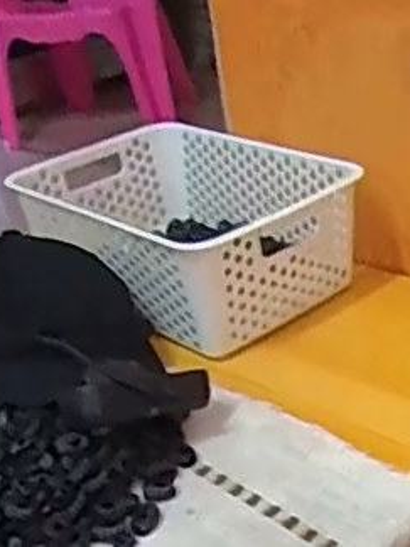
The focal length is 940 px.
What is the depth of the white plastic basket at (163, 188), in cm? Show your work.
Edges: (4, 183), (353, 264)
Physical size ~ 34.2 cm
Size in the image = sqrt((353 - 4)**2 + (264 - 183)**2) = 358 px
Depth = focal length * physical size / size in the image = 940 * 34.2 / 358 = 89.8 cm
